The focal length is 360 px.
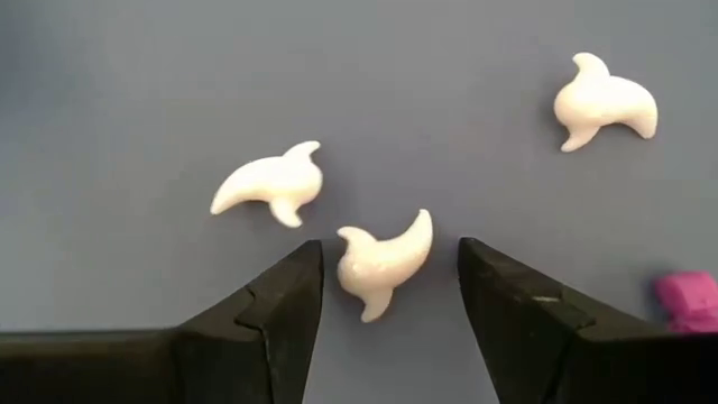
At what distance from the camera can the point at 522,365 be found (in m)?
0.076

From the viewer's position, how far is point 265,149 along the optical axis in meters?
0.112

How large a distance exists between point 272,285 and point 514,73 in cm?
9.2

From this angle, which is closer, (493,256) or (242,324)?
(242,324)

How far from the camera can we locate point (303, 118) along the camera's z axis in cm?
11.2

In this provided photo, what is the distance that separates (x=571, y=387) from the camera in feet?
0.202

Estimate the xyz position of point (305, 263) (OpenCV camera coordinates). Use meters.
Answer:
(-0.013, 0.015, 0.089)

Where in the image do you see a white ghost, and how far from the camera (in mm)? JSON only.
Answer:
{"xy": [381, 269], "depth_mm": 103}

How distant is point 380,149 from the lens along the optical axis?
4.39 inches

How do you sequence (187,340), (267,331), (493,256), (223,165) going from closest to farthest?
(187,340) → (267,331) → (493,256) → (223,165)

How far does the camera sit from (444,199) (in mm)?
111

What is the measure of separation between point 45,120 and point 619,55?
0.178 m

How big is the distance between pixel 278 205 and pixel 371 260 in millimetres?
30

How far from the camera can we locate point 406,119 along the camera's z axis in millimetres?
111

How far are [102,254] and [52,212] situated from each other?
21 millimetres

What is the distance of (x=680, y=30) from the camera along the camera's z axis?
109 millimetres

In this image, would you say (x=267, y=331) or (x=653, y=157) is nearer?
(x=267, y=331)

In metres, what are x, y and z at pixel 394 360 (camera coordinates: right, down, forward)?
(0.011, 0.048, 0.111)
